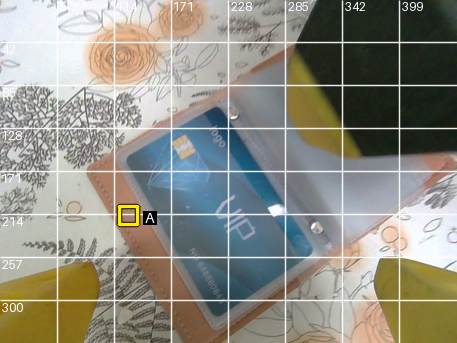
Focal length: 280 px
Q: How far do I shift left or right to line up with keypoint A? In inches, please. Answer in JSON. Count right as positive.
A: {"right_in": -2.0}
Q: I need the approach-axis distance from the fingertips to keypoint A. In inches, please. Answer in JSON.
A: {"result_in": 1.6}
